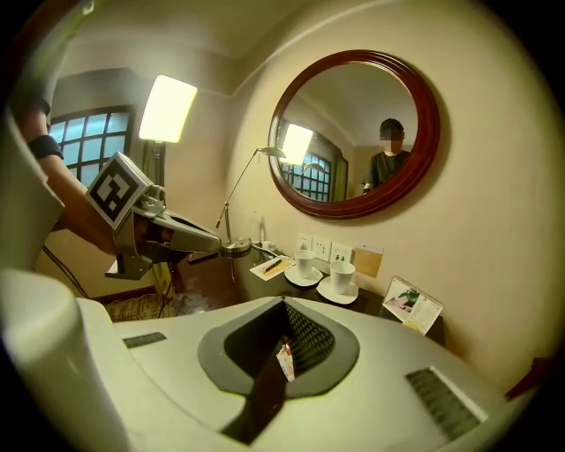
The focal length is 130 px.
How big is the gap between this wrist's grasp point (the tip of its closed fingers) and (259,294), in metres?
0.37

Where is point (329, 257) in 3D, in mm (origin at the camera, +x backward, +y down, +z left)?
(-547, 127, -197)

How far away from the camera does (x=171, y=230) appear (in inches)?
5.68

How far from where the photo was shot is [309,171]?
1.837ft

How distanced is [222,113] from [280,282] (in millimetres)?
1565

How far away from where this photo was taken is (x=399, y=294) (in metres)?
0.29

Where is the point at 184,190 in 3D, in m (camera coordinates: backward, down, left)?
(-0.998, -0.332, 0.872)

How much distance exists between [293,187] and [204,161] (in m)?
0.97

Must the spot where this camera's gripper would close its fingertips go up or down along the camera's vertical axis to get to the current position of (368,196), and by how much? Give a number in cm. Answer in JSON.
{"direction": "up", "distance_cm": 15.7}

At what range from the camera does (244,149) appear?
935 mm

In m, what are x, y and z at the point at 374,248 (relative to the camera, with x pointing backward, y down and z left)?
(-0.412, 0.073, -0.319)

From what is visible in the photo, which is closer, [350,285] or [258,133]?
[350,285]

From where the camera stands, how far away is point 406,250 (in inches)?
13.09

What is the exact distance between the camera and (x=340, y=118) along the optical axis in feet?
1.35

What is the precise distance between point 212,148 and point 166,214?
125.9cm

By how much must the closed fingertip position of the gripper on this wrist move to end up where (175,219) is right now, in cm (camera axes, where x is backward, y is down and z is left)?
(-7.2, -6.7, 16.6)

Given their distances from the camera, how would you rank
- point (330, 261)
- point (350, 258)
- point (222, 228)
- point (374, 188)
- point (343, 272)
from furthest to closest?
point (222, 228), point (330, 261), point (350, 258), point (343, 272), point (374, 188)

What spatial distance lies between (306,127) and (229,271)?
747 mm

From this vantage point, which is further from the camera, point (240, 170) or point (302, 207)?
point (240, 170)

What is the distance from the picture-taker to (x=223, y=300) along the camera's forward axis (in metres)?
0.38

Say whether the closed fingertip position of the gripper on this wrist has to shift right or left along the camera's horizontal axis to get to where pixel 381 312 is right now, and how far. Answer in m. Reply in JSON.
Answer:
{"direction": "right", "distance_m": 0.311}

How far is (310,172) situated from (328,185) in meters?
0.11

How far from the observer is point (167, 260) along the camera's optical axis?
17.9 cm

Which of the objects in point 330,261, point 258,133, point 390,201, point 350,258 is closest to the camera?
point 390,201

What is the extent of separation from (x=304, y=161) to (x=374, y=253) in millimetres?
484

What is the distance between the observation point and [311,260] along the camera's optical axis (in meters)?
0.47

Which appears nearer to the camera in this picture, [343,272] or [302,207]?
[343,272]
